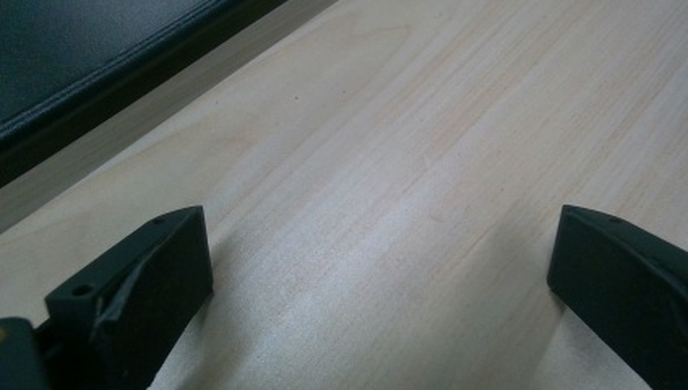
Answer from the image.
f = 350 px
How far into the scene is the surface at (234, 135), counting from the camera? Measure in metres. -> around 0.144 m
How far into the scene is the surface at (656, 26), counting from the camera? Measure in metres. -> around 0.173 m
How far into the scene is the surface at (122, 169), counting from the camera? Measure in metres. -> around 0.141 m
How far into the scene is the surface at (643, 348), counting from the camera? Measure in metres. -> around 0.066 m
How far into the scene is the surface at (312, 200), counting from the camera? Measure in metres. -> around 0.130 m
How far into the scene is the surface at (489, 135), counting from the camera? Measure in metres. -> around 0.143 m
